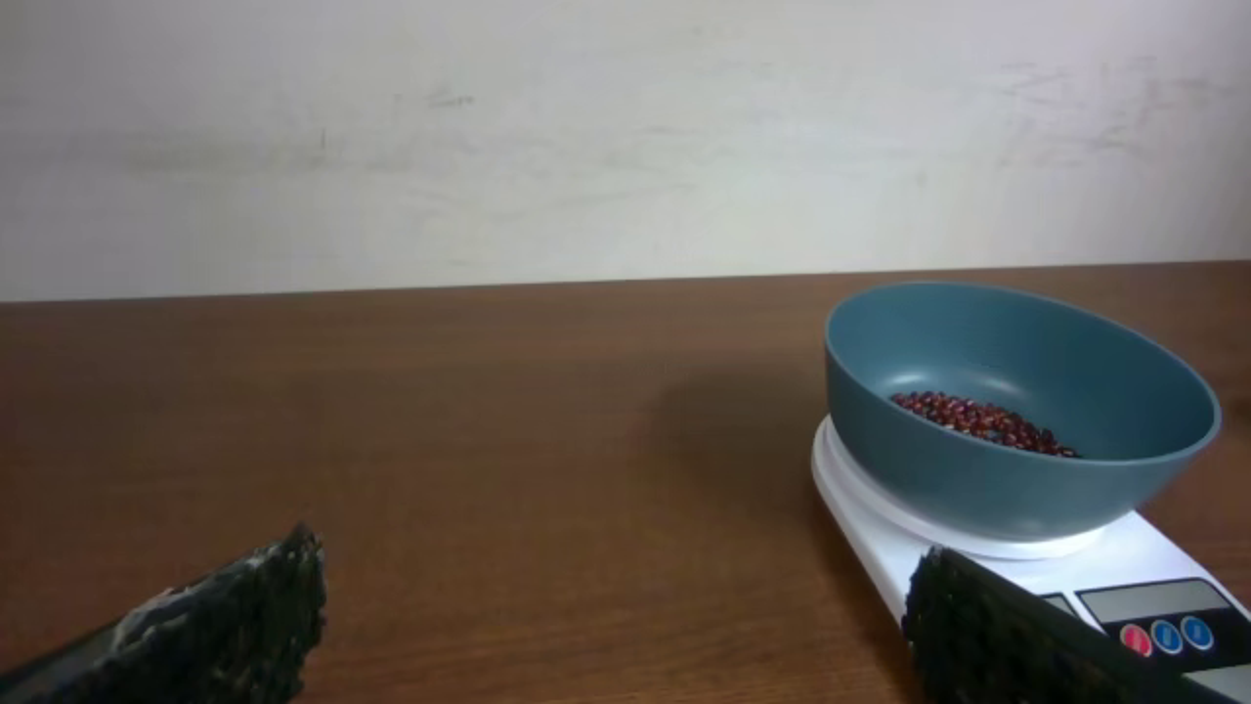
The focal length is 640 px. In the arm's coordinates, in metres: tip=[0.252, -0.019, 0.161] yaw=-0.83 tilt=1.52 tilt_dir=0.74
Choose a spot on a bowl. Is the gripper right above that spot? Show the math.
Bowl: at (1017, 480)
Going straight down, the gripper lands: below the image
Gap right in the image ≈ 0.157 m
Gap up in the image ≈ 0.129 m
Image right, in the arm's axes = (cos(yaw), sin(yaw)) = (cos(-0.83), sin(-0.83)) = (0.675, -0.738)
Image up, in the arm's axes = (-sin(yaw), cos(yaw)) = (0.738, 0.675)
Move = gap right × image right + gap up × image up = 0.157 × (0.675, -0.738) + 0.129 × (0.738, 0.675) = (0.201, -0.029) m
Goal = tip + move = (0.252, -0.019) + (0.201, -0.029) = (0.453, -0.048) m
Distance to move = √(0.201² + (-0.029)²) = 0.203 m
Lined up (within 0.02 m)? 0.203 ≥ 0.02, so no
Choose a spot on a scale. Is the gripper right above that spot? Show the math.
Scale: at (882, 528)
Going straight down, the gripper lands: below the image
Gap right in the image ≈ 0.129 m
Gap up in the image ≈ 0.166 m
Image right, in the arm's axes = (cos(yaw), sin(yaw)) = (cos(-0.83), sin(-0.83)) = (0.675, -0.738)
Image up, in the arm's axes = (-sin(yaw), cos(yaw)) = (0.738, 0.675)
Move = gap right × image right + gap up × image up = 0.129 × (0.675, -0.738) + 0.166 × (0.738, 0.675) = (0.210, 0.017) m
Goal = tip + move = (0.252, -0.019) + (0.210, 0.017) = (0.462, -0.002) m
Distance to move = √(0.210² + 0.017²) = 0.211 m
Lined up (within 0.02 m)? 0.211 ≥ 0.02, so no
